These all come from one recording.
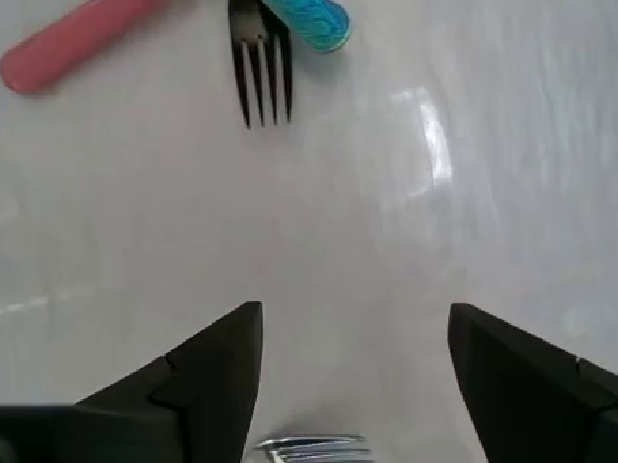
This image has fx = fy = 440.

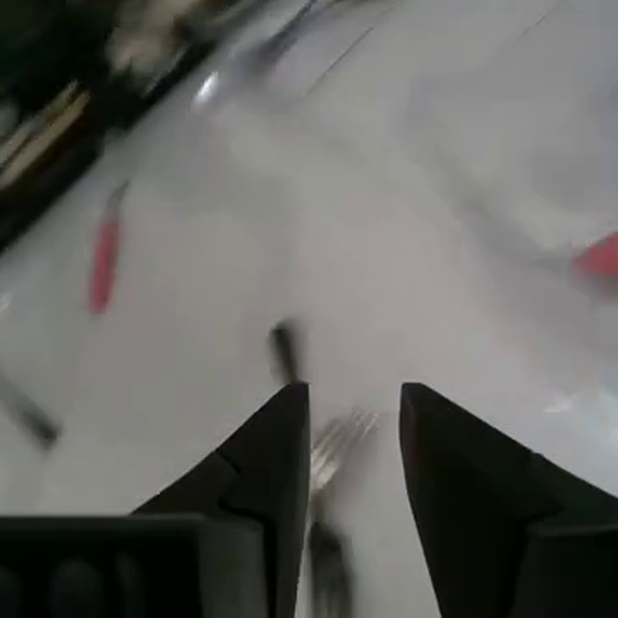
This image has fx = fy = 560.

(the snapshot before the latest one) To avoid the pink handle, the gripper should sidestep right.
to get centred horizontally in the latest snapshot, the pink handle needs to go left.
